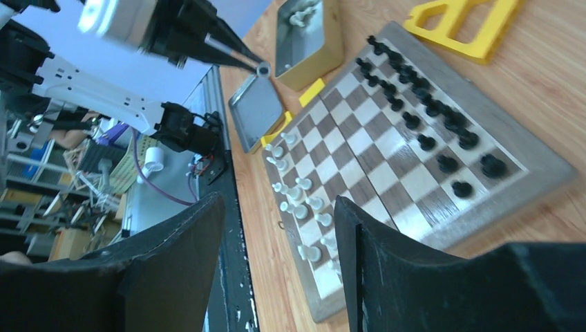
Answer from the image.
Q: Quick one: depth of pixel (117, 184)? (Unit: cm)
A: Around 101.9 cm
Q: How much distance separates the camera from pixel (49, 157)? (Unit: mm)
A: Around 3978 mm
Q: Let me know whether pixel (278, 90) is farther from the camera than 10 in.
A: Yep
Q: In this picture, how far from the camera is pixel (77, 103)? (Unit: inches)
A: Around 19.7 in
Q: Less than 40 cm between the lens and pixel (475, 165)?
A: Yep
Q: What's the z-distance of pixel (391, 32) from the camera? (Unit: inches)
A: Around 15.7 in
